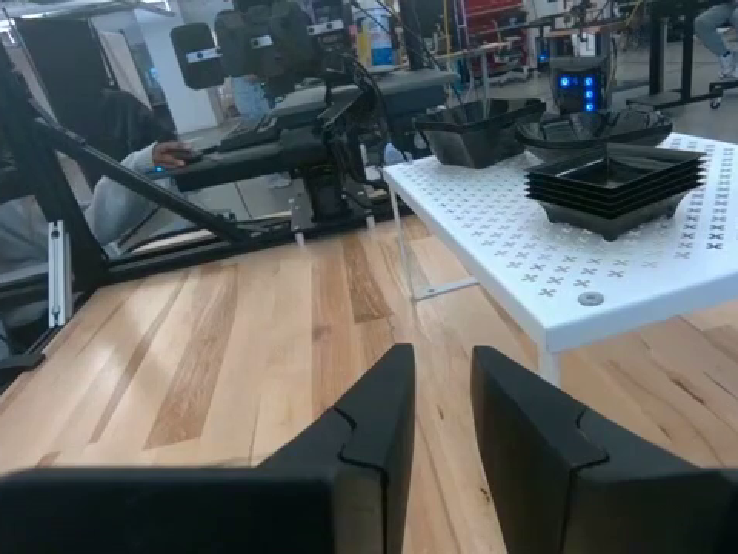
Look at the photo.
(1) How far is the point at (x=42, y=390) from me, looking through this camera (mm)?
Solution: 510 millimetres
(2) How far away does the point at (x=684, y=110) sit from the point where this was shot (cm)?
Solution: 429.8 centimetres
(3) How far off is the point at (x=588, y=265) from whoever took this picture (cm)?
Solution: 21.7 centimetres
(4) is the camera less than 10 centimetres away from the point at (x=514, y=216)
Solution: no
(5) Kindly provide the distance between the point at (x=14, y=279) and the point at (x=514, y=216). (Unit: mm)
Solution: 828 millimetres
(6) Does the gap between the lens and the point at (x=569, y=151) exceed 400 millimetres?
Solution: no
